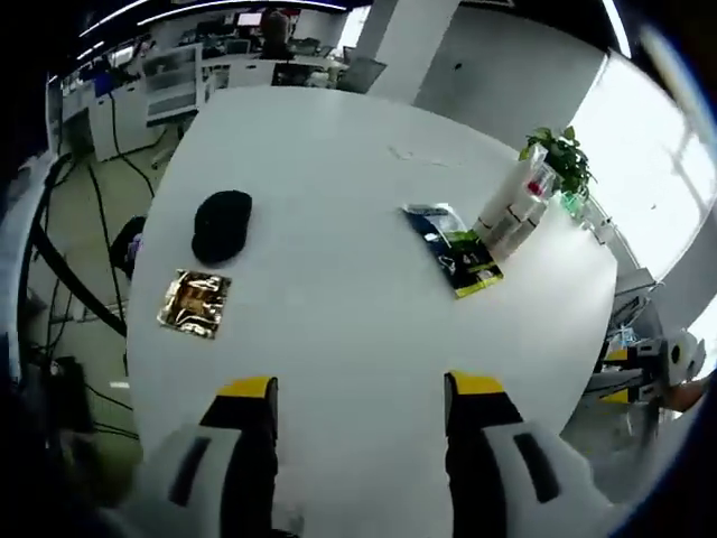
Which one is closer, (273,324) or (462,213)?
(273,324)

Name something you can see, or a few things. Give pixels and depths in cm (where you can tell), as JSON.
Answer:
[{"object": "green potted plant", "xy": [560, 157]}, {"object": "gold foil sachet", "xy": [196, 304], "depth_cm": 18.3}]

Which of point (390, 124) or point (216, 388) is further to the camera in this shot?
point (390, 124)

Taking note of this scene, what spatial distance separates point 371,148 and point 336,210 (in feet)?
0.791

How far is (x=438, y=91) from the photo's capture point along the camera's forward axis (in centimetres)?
250.4

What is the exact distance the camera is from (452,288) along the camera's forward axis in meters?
0.285

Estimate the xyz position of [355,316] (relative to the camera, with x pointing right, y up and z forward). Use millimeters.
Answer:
(-7, -45, 227)

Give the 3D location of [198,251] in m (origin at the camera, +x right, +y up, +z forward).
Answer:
(-0.170, 0.019, 0.203)

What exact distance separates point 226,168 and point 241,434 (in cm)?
37.1

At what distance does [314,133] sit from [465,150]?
544mm

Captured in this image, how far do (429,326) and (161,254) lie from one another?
312mm

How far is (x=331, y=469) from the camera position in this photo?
13.8 centimetres

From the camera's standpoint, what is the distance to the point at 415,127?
673 millimetres

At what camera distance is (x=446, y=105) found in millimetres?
2507

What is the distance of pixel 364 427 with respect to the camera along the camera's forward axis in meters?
0.167

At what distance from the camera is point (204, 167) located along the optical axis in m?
0.294

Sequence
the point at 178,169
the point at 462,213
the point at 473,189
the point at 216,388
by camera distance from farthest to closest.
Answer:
the point at 473,189 > the point at 462,213 > the point at 178,169 > the point at 216,388

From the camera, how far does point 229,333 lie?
181mm
